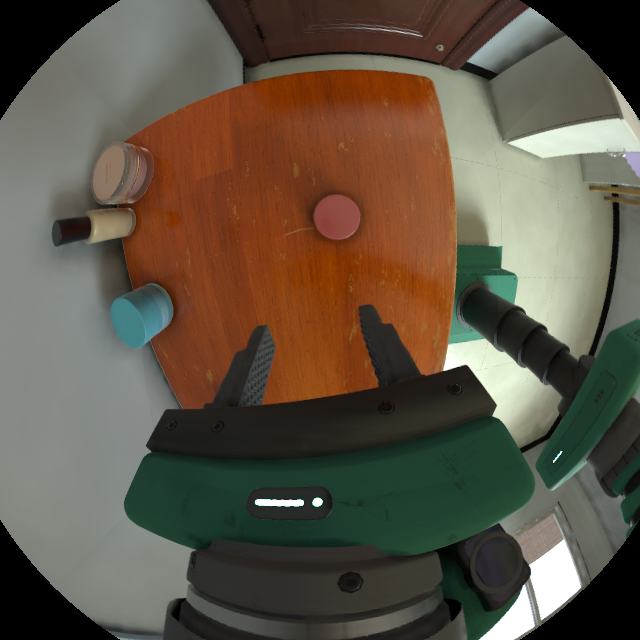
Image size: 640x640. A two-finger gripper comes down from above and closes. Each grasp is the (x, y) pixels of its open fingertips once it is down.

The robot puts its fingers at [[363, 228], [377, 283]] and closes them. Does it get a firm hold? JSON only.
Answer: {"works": false, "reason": "finger_hits_object"}

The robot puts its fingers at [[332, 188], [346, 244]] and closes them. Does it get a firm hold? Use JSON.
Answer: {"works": true}

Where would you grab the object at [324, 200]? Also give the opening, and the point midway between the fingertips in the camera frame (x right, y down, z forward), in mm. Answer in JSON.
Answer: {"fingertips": [[312, 193], [359, 241]], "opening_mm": 62, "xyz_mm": [15, -93, 192]}

